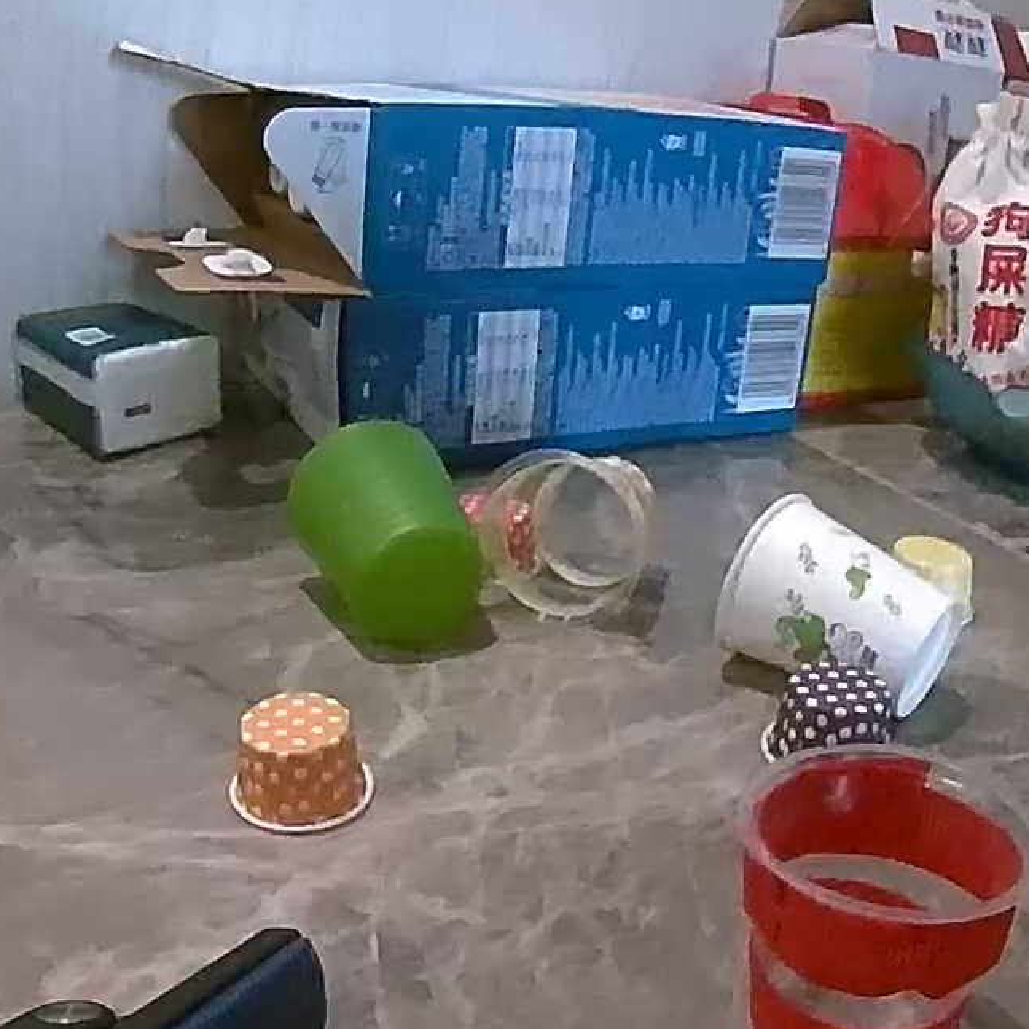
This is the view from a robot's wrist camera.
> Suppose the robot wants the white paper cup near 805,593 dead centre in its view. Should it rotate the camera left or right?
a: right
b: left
a
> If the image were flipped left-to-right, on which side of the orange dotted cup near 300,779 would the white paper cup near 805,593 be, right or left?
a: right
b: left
b
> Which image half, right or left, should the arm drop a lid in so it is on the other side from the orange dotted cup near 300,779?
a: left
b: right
b
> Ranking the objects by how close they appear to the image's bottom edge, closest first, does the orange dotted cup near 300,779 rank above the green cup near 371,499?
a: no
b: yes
b
